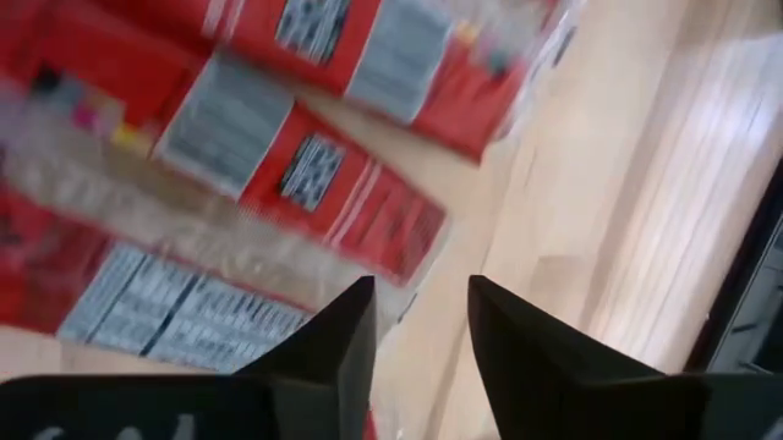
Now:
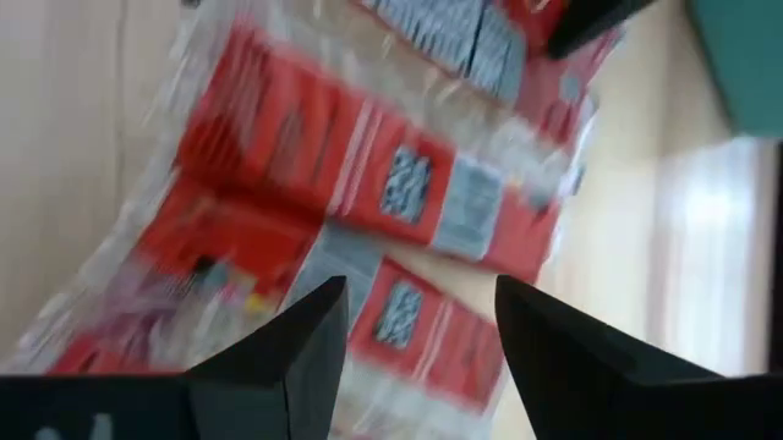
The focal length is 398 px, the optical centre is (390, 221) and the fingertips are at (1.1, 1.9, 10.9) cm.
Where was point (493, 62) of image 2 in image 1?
out of view
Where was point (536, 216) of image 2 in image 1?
[491, 81]
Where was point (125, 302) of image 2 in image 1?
out of view
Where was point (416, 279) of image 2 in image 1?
[335, 135]
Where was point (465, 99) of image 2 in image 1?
out of view
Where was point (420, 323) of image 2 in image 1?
[337, 183]
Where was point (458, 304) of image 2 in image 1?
[387, 170]
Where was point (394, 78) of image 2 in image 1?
out of view
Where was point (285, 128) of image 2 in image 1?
out of view
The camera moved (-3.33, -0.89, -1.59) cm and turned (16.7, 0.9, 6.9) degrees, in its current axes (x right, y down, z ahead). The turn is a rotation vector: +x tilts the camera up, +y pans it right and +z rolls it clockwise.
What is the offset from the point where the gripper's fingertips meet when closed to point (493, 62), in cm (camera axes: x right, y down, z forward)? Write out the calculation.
Match in image 1: out of view, so can't triangulate
Depth ≈ 15.7 cm
Right of the camera = (x - centre x) * depth / focal length = (493 - 390) * 15.7 / 398 = 4.1 cm
Down from the camera = (y - centre y) * depth / focal length = (62 - 221) * 15.7 / 398 = -6.3 cm
From the fingertips = (right, down, depth) - fingertips = (4.1, -6.3, 15.7) - (1.1, 1.9, 10.9) = (3.0, -8.2, 4.8) cm
Between the fingers? no
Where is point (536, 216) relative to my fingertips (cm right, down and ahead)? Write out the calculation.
Match in image 1: (491, 81)
Lens distortion: small
Without the rotation = (491, 81) rotated by (-16.7, -0.9, -6.9) degrees = (469, 193)
Shift in x = 469 - 536 = -67 px
Pixels from centre = 469 - 390 = 79 px
Depth = (focal length * move right - pixels from centre * move ahead) / shift = (398 * (-3.33) - 79 * (-1.59)) / (-67) = (-1325.34 - (-125.61)) / (-67) = -1199.73 / (-67) = 17.9 cm
Right of the camera = (x - centre x) * depth / focal length = (536 - 390) * 17.9 / 398 = 6.6 cm
Down from the camera = (y - centre y) * depth / focal length = (216 - 221) * 17.9 / 398 = -0.2 cm
From the fingertips = (right, down, depth) - fingertips = (6.6, -0.2, 17.9) - (1.1, 1.9, 10.9) = (5.5, -2.1, 7.0) cm
Between the fingers? no
